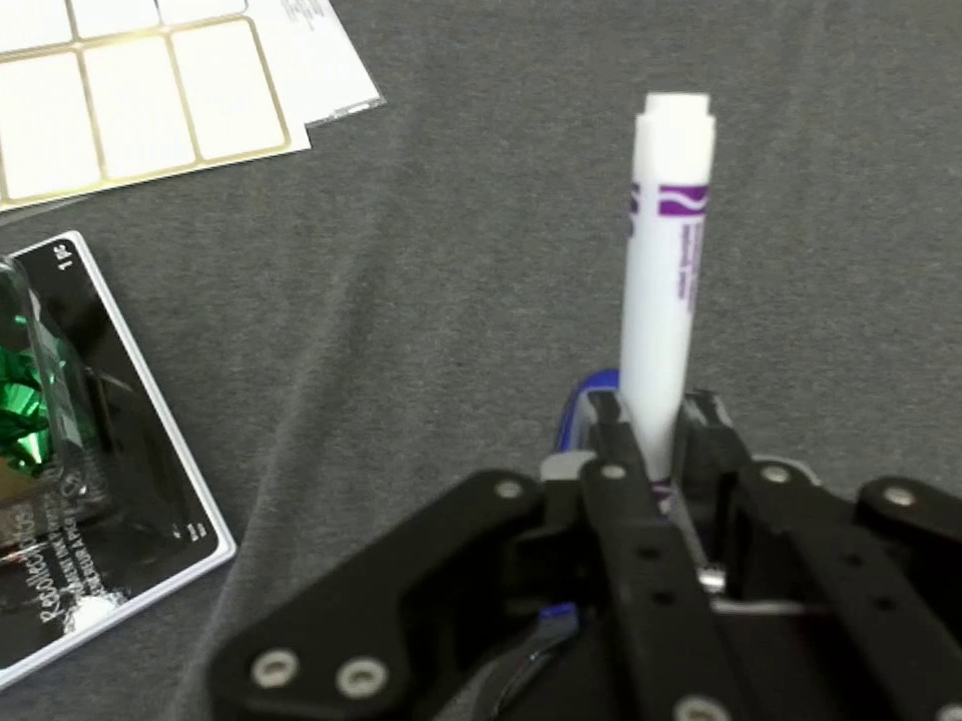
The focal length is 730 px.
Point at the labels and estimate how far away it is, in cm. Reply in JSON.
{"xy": [139, 100], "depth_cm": 43.1}
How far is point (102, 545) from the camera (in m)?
0.32
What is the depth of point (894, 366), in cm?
43.0
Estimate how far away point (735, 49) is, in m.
0.51
